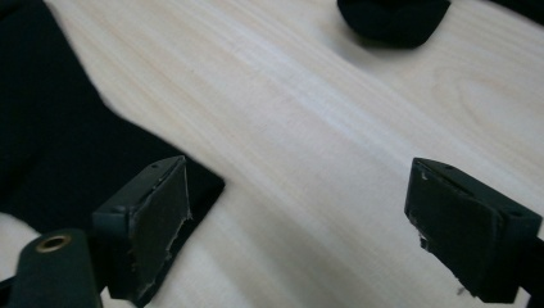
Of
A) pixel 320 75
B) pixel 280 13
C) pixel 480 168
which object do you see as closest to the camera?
pixel 480 168

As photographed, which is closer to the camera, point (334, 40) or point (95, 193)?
point (95, 193)

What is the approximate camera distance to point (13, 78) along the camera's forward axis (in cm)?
18.9

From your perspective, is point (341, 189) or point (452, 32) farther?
point (452, 32)

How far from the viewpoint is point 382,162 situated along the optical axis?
5.75 inches

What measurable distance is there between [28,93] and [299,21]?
185 mm

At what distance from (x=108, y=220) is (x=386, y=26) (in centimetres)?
16.3

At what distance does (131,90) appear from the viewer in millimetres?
177

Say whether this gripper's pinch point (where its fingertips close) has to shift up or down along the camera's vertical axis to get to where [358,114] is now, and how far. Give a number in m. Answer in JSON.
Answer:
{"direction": "up", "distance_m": 0.028}

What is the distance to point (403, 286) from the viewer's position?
0.12 meters

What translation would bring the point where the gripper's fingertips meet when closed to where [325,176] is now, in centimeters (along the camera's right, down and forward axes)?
(1.9, 0.5, 3.3)

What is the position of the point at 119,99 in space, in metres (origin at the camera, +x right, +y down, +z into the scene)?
(-0.096, -0.034, 0.175)

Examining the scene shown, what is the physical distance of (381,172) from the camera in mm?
144

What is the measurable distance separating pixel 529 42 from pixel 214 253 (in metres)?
0.21

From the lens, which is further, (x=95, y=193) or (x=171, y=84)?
(x=171, y=84)

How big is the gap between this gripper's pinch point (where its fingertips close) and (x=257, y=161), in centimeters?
4.3

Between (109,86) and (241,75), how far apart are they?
0.09 metres

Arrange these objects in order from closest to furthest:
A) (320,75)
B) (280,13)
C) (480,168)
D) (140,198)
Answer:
(140,198) < (480,168) < (320,75) < (280,13)

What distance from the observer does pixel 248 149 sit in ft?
0.51

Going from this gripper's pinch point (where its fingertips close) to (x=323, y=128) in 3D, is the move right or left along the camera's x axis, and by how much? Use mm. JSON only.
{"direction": "right", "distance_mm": 20}

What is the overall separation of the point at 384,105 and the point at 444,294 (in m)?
0.10

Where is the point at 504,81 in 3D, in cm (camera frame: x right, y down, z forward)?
(13.2, -4.1, 15.6)

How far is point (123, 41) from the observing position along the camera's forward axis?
7.59 inches

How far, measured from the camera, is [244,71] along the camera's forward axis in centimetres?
17.5

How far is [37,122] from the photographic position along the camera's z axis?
0.568ft

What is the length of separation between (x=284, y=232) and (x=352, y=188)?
0.04 meters

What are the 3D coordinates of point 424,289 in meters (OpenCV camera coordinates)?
(0.068, 0.061, 0.124)
